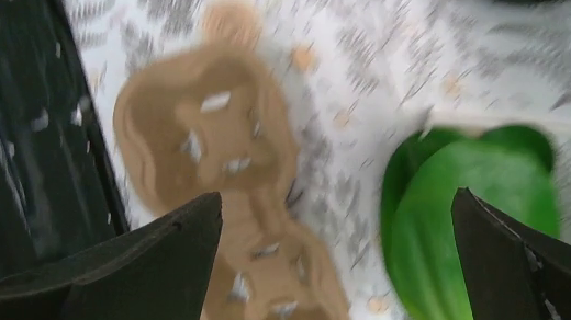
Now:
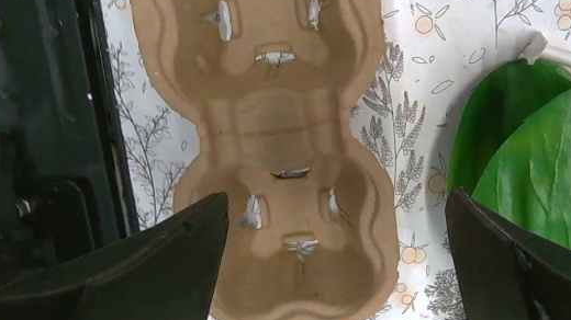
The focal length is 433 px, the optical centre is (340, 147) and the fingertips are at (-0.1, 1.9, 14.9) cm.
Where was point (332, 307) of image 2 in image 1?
out of view
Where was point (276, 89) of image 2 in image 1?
[234, 189]
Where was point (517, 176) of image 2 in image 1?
[418, 226]
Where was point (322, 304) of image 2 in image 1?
out of view
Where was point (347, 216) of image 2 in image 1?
[308, 280]
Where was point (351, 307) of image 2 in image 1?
out of view
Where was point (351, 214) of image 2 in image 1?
[308, 279]
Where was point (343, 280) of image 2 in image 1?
out of view
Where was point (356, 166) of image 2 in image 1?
[298, 240]
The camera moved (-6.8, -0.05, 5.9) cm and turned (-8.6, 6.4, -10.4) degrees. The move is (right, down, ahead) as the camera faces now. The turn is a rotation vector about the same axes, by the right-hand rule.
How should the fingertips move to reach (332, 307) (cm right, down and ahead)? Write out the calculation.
Same point in image 1: out of view, so can't triangulate
Depth by eye ~ 22.0 cm
Right of the camera = (x - centre x) * depth / focal length = (332 - 340) * 22.0 / 433 = -0.4 cm
Down from the camera = (y - centre y) * depth / focal length = (307 - 147) * 22.0 / 433 = 8.1 cm
Offset = (right, down, depth) - fingertips = (-0.4, 8.1, 22.0) - (-0.1, 1.9, 14.9) = (-0.3, 6.2, 7.1) cm
Would the fingertips close on that exact spot? no
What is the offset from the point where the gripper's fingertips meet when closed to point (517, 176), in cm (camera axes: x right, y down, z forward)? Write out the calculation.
Same point in image 1: (418, 226)
Lens distortion: small
Corrected for the turn = (418, 226) rotated by (8.6, -6.4, 10.4) degrees = (359, 168)
Parallax in x = 359 - 517 = -158 px
Pixels from centre = 359 - 340 = 19 px
Depth = (focal length * move right - pixels from centre * move ahead) / parallax = (433 * (-6.8) - 19 * 5.9) / (-158) = (-2944.4 - 112.1) / (-158) = -3056.5 / (-158) = 19.3 cm
Right of the camera = (x - centre x) * depth / focal length = (517 - 340) * 19.3 / 433 = 7.9 cm
Down from the camera = (y - centre y) * depth / focal length = (176 - 147) * 19.3 / 433 = 1.3 cm
Offset = (right, down, depth) - fingertips = (7.9, 1.3, 19.3) - (-0.1, 1.9, 14.9) = (8.0, -0.6, 4.4) cm
Would the fingertips close on that exact spot? no
